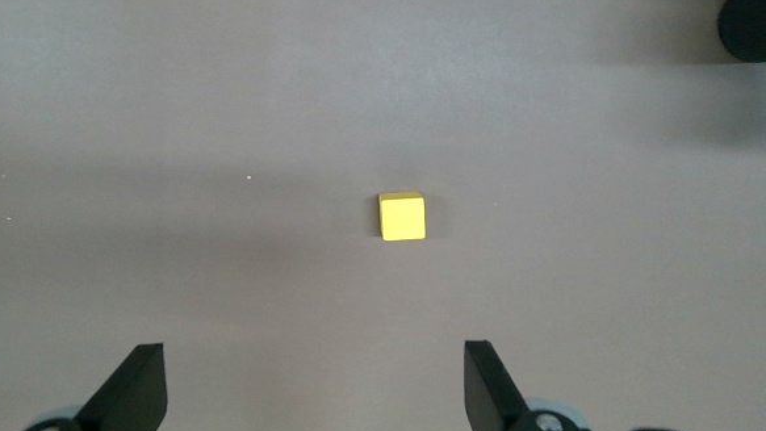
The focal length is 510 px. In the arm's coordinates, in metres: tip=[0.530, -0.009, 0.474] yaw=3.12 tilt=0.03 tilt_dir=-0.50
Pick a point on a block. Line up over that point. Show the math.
Block: at (400, 216)
Going straight down, the gripper lands at: (345, 174)
Offset right in the picture ≈ 0.064 m
Offset up in the picture ≈ -0.046 m
Picture right, in the arm's axes = (cos(yaw), sin(yaw)) = (cos(3.12), sin(3.12)) = (-1.000, 0.022)
Picture up, in the arm's axes = (-sin(yaw), cos(yaw)) = (-0.022, -1.000)
Move = offset right × picture right + offset up × picture up = 0.064 × (-1.000, 0.022) + (-0.046) × (-0.022, -1.000) = (-0.063, 0.047) m
Goal = tip + move = (0.530, -0.009) + (-0.063, 0.047) = (0.467, 0.038) m
Length of the move = √((-0.063)² + 0.047²) = 0.079 m
Lined up before moving (within 0.02 m)? 0.079 ≥ 0.02, so no
